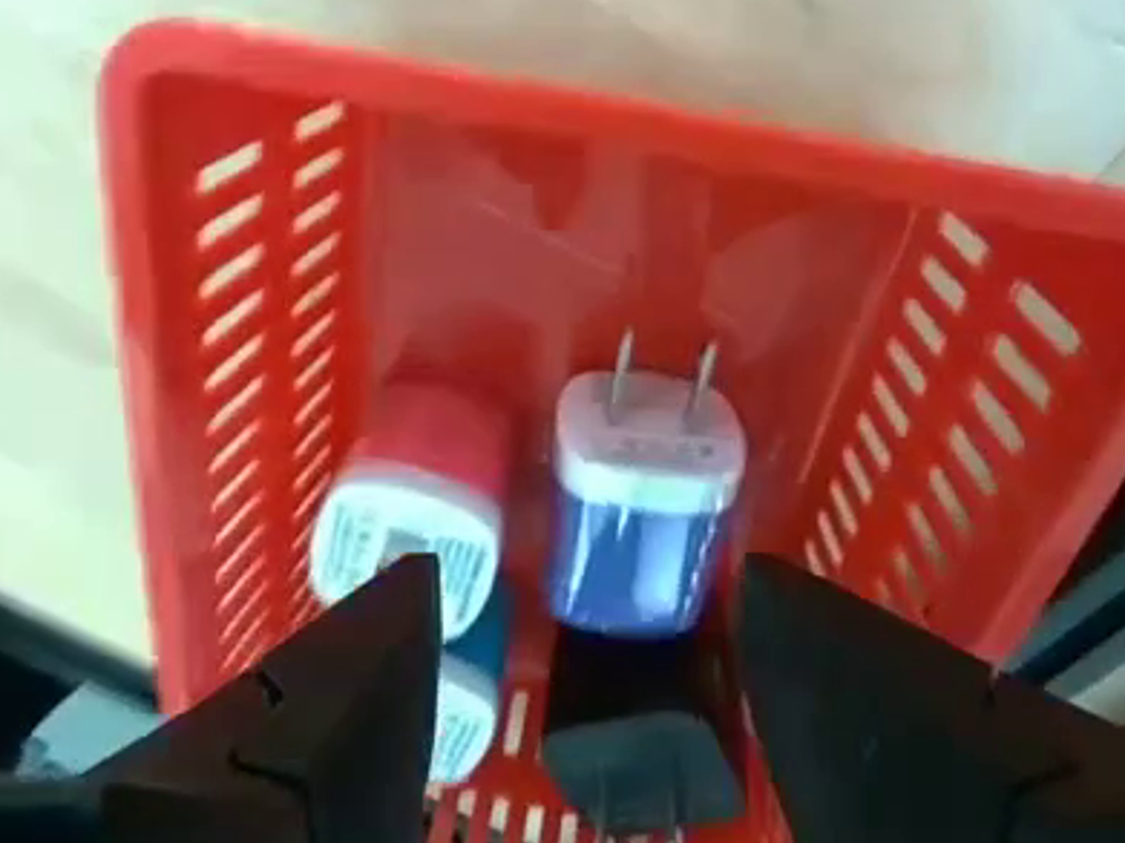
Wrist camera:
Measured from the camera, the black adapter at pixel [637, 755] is 161 millimeters away.
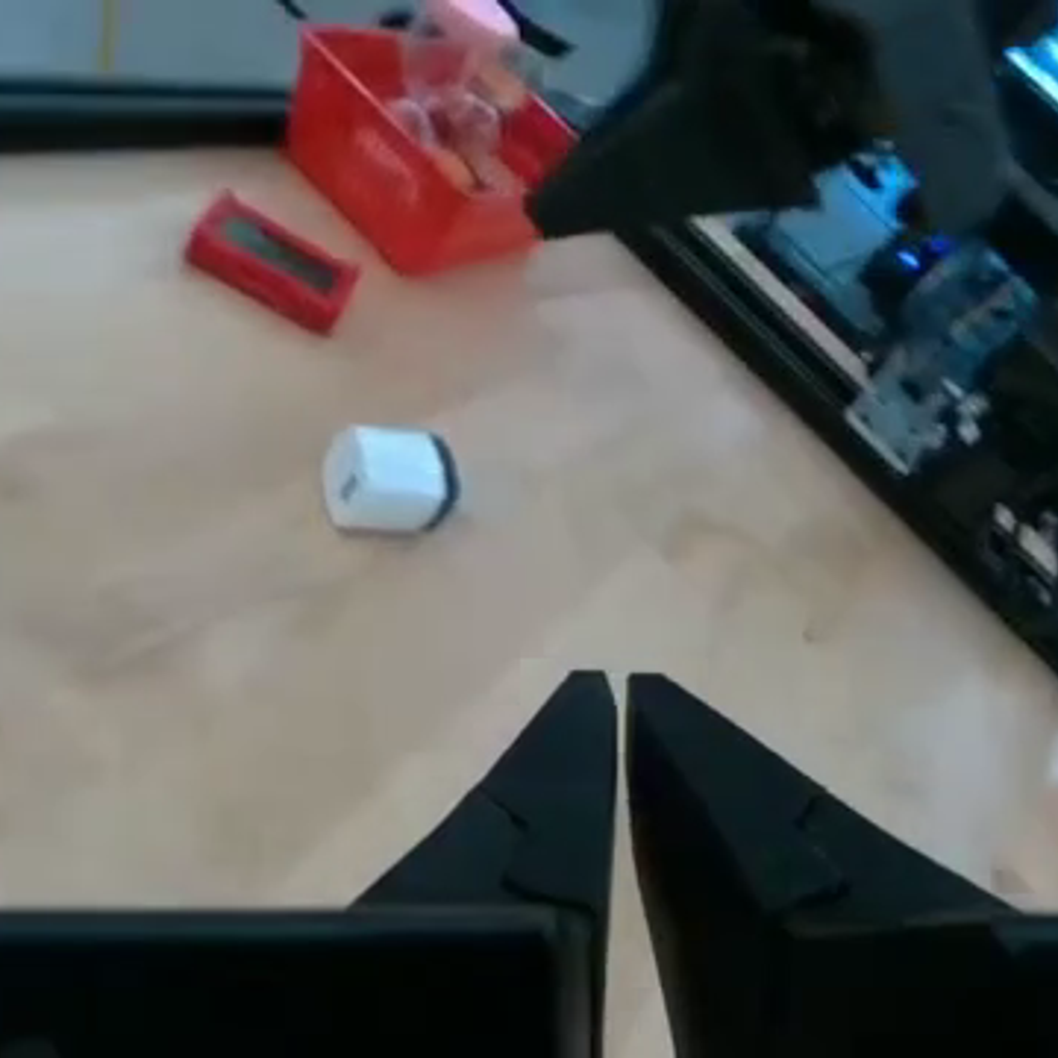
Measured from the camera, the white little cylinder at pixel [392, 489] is 301 millimeters away.
